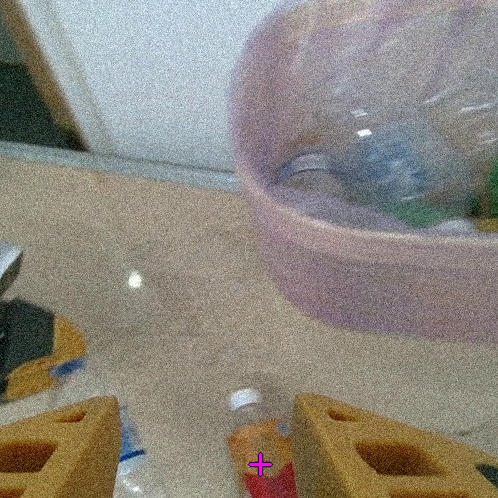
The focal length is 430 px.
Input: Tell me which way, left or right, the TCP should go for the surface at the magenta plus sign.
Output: In the photo, the surface at the magenta plus sign is found to the right of the gripper.
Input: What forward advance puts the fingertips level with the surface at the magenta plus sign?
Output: Only counting the approach direction, the surface at the magenta plus sign is forward of the fingertip plane by 0.173 m.
